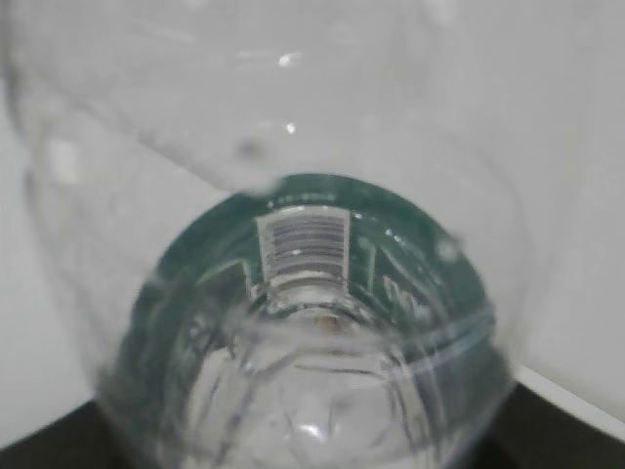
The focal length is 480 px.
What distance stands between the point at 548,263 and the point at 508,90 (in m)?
0.164

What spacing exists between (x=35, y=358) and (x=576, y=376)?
20.08 inches

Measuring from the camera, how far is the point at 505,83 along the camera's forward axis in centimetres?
40.2

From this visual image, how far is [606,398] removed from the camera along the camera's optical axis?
481 mm

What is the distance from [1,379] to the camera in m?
0.390

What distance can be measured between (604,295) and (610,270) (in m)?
0.028

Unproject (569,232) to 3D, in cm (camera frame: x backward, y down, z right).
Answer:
(-42.3, 1.4, 22.4)

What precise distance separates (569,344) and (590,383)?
0.050 meters

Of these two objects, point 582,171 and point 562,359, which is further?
point 562,359

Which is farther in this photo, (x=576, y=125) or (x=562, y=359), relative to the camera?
(x=562, y=359)

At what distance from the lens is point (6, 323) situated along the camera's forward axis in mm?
425

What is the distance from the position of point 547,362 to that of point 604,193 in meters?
0.201

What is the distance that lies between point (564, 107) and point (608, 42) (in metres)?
0.054

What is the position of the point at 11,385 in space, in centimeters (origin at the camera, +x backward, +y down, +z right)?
(-38.9, 13.6, -24.5)

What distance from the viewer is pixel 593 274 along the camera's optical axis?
1.407 feet

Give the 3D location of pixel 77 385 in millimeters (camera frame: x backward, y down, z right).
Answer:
(-400, 140, -196)

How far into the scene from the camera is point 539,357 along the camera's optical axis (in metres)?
0.501

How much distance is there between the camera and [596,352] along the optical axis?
1.521 feet

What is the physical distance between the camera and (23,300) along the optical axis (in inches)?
17.43

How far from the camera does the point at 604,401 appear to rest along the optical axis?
0.482m
